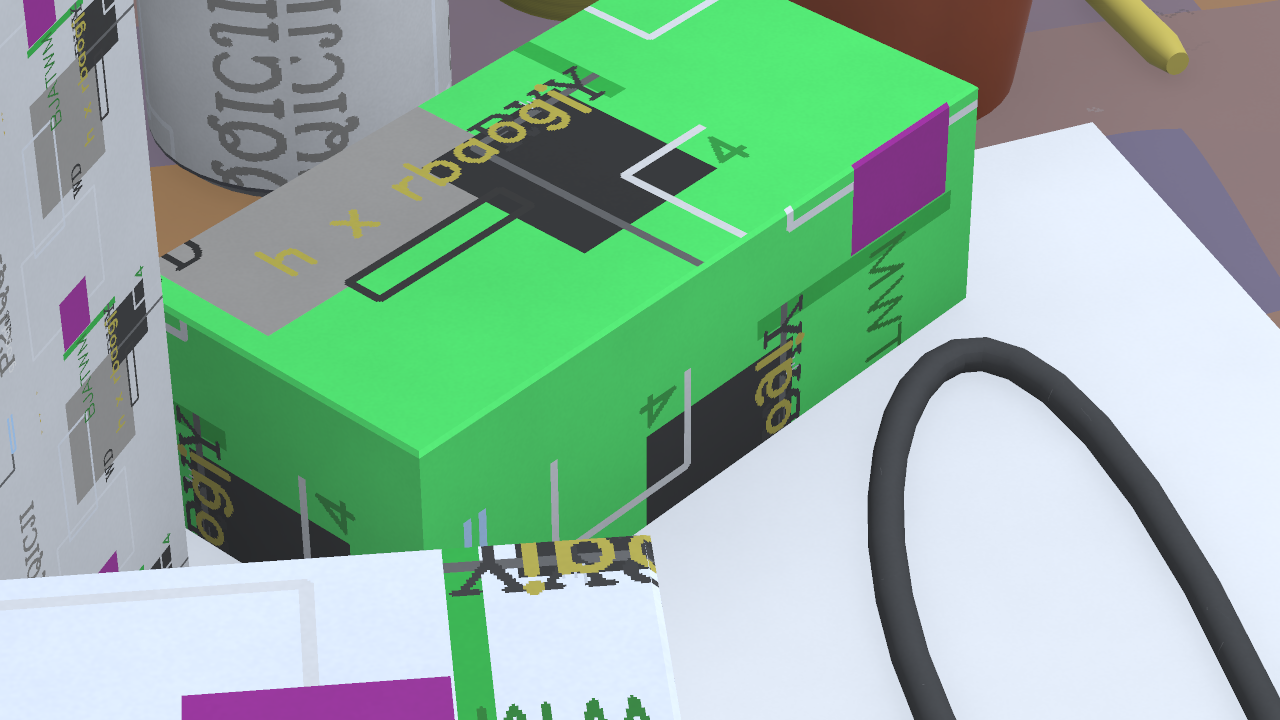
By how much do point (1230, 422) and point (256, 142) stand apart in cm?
21.0

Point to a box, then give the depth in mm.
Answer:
(566, 284), 687 mm

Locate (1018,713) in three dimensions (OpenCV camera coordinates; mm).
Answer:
(67, 62, 672)

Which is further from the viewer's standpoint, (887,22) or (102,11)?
(887,22)

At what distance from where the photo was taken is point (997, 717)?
67.2 centimetres

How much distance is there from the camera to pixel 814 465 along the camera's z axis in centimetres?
72.9

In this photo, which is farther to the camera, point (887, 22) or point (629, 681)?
point (887, 22)

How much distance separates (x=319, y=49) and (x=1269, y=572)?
22.3 centimetres

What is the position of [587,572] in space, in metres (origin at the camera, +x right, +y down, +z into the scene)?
(-0.005, 0.022, 0.392)

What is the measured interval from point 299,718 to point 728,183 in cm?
34.9

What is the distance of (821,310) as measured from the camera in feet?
2.393

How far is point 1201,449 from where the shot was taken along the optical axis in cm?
73.2

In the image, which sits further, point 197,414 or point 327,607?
point 197,414

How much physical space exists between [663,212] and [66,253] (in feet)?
0.462

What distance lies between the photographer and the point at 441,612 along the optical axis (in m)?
0.387

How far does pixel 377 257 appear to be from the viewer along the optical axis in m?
0.694

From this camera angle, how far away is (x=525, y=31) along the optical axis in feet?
2.819

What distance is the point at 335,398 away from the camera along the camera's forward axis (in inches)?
26.01
